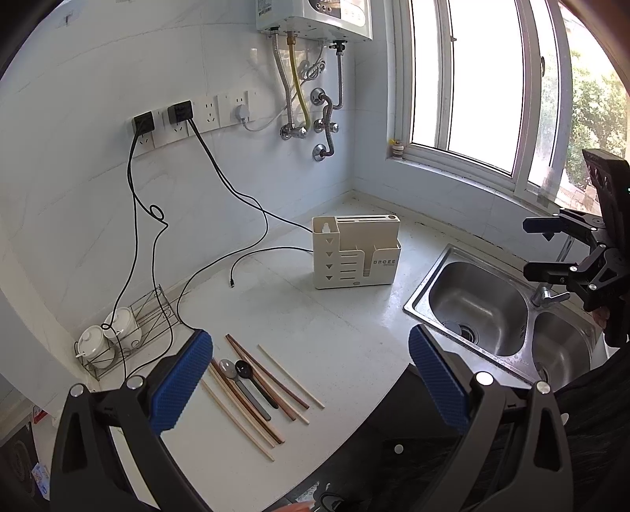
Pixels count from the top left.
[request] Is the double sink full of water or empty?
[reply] Empty of water
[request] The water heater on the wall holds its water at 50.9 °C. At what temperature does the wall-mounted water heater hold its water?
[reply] The water heater holds its water at 50.9 °C.
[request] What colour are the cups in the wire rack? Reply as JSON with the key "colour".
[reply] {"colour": "white"}
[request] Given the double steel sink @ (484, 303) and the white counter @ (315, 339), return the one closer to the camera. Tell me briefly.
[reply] the white counter
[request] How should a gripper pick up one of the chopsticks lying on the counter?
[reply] Close the fingers gently across the middle of a single chopstick and lift it straight up.
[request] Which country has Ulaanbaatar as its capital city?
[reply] Ulaanbaatar is the capital city of Mongolia.
